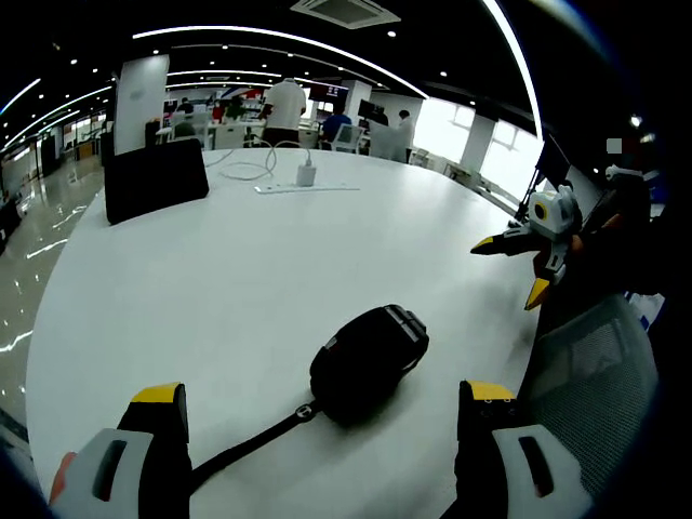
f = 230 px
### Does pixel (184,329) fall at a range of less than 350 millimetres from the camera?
yes

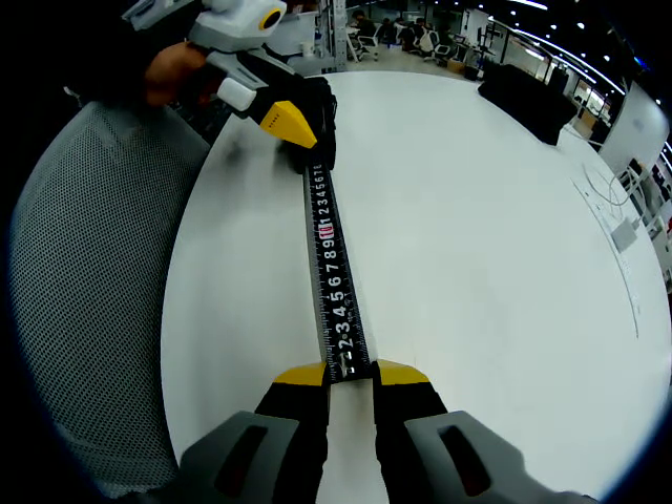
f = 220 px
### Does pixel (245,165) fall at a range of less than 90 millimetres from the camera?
no

